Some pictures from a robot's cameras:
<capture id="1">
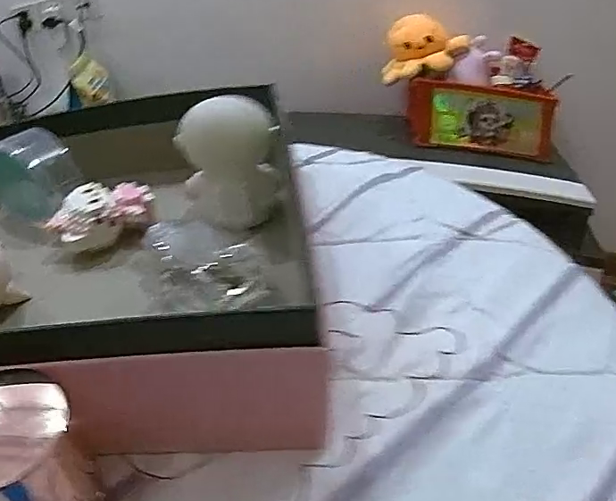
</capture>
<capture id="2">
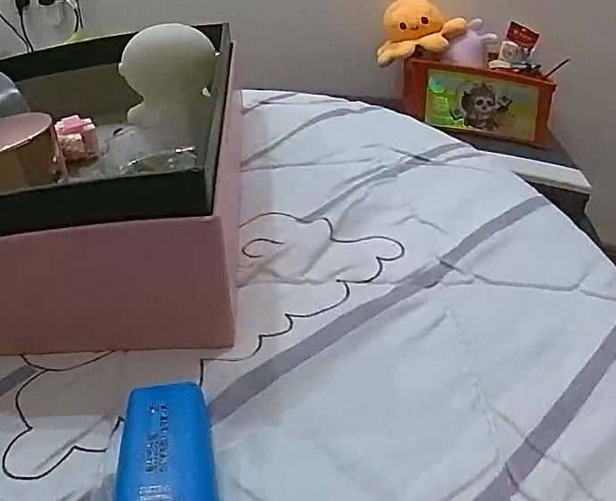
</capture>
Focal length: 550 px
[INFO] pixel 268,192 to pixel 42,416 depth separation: 10.7 centimeters
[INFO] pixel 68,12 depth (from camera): 125.6 centimeters
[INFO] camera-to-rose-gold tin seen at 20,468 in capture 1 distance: 11.9 centimeters
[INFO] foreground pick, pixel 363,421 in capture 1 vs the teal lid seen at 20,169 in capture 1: pixel 363,421 in capture 1
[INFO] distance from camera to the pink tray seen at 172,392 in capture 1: 16.0 centimeters
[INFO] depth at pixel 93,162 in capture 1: 35.0 centimeters
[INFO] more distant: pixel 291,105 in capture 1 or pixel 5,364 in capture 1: pixel 291,105 in capture 1
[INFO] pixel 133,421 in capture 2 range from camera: 12.5 centimeters
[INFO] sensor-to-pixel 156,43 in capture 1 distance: 130.5 centimeters
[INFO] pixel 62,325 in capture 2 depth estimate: 15.7 centimeters
